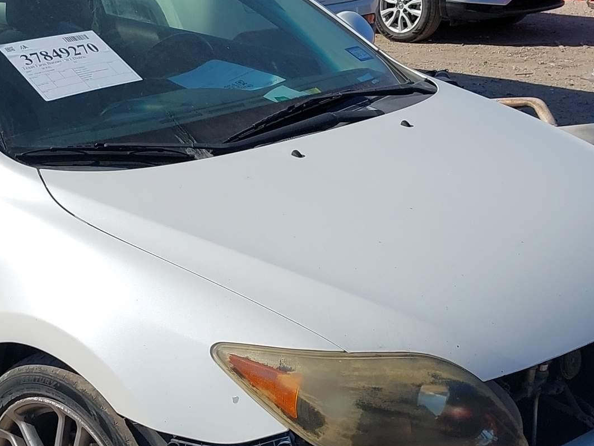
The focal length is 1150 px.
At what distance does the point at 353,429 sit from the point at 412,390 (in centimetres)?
15

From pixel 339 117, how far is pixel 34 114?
3.00ft

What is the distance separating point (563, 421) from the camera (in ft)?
8.92

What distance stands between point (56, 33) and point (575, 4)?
12889mm

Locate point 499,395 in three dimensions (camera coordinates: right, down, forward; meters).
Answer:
(0.41, 0.36, 2.42)

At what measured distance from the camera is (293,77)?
362 centimetres

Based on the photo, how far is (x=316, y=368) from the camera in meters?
2.34

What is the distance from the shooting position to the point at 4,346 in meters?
2.79

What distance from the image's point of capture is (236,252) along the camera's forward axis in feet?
8.49

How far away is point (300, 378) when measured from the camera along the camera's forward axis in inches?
91.8

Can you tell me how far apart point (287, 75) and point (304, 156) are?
0.59 meters

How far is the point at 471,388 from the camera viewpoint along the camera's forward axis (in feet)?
7.84

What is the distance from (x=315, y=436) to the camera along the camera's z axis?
230cm

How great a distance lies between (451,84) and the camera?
4089mm

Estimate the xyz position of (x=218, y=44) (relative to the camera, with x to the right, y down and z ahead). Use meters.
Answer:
(-0.25, -0.56, 3.63)

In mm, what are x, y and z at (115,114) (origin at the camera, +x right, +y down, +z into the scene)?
(-498, -298, 3128)
